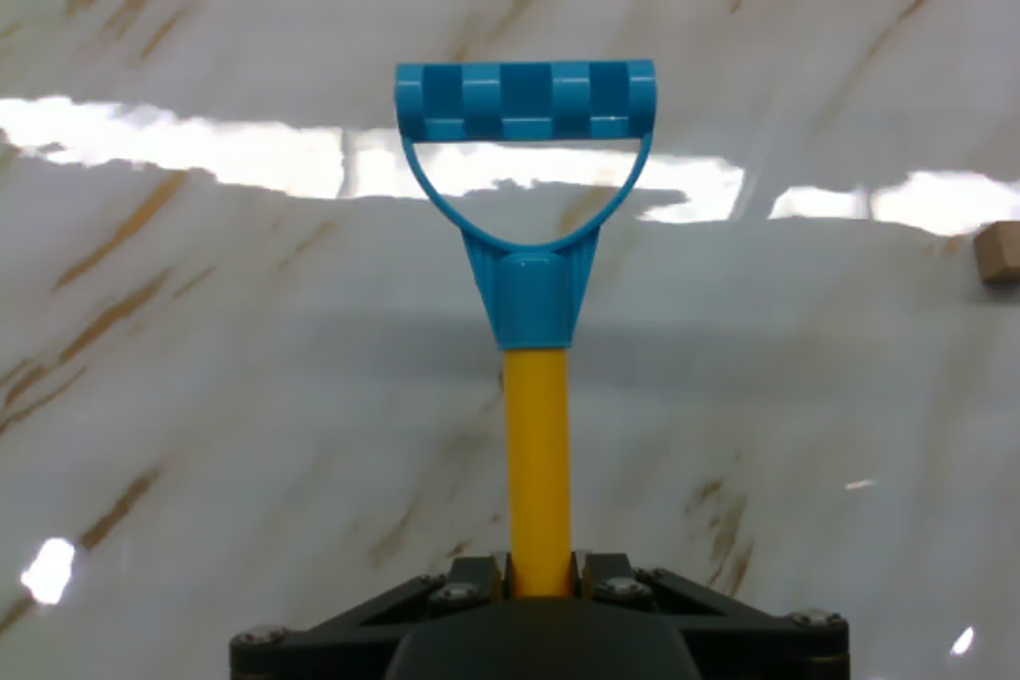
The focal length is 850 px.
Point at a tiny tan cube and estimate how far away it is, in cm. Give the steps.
Pixel: (1013, 252)
Edge pixels: (1008, 222), (1018, 281)
Span in pixels = √((1018 - 1008)² + (281 - 222)²) = 60 px
Actual span ≈ 2.4 cm
Distance from the camera = focal length · actual span / span in pixels = 850 · 2.4 / 60 = 34.0 cm
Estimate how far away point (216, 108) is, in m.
0.353
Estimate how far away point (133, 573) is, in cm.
30.0
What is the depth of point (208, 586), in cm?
30.0
